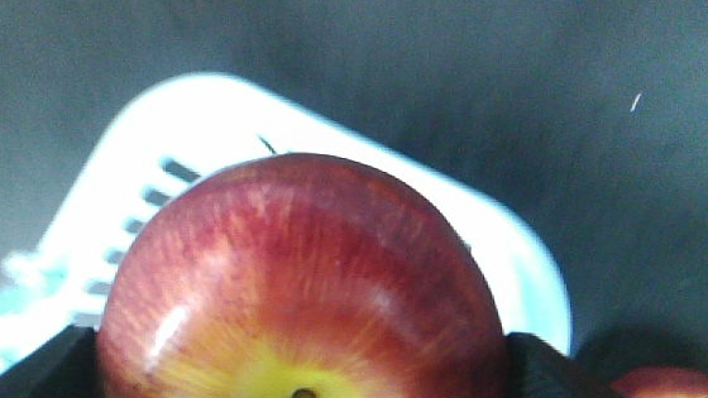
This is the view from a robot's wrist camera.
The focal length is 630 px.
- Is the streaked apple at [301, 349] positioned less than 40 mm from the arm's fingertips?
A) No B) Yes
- B)
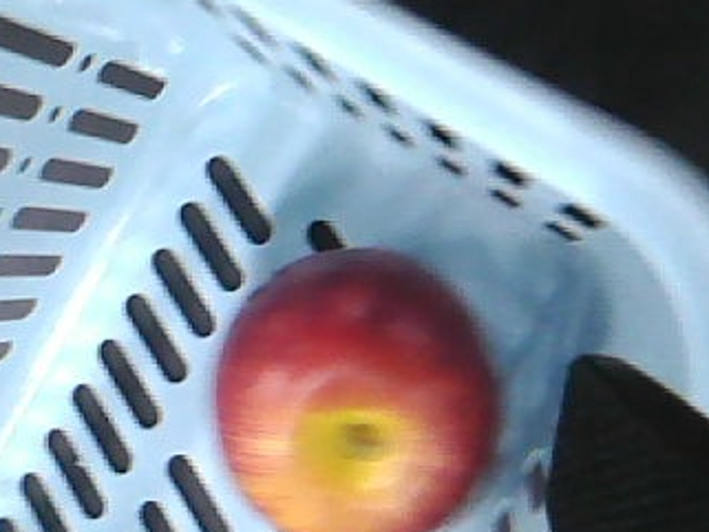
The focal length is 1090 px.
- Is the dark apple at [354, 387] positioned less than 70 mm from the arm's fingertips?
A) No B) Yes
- A)
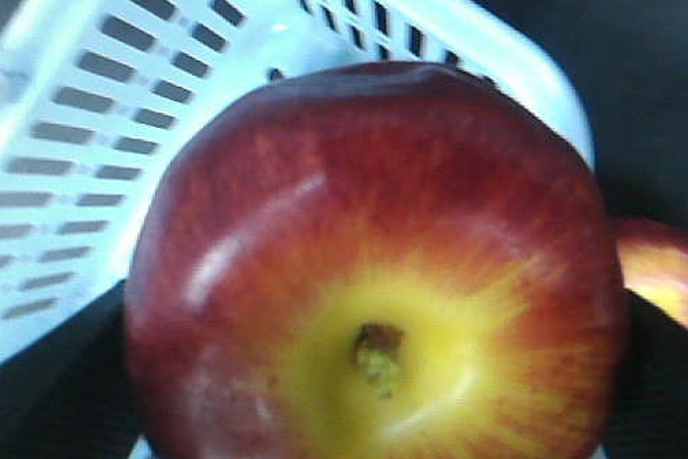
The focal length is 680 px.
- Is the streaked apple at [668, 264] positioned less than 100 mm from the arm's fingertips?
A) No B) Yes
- A)
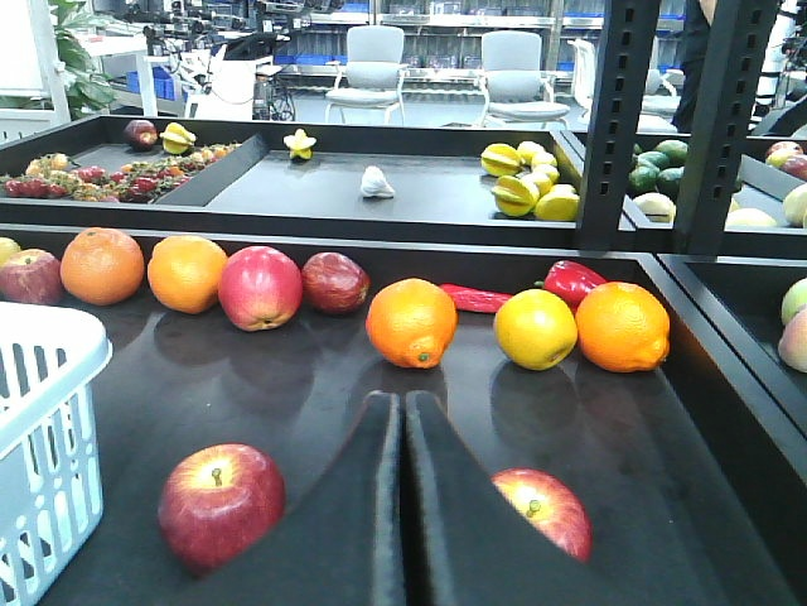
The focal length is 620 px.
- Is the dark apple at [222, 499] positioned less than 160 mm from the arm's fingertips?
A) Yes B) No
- B)
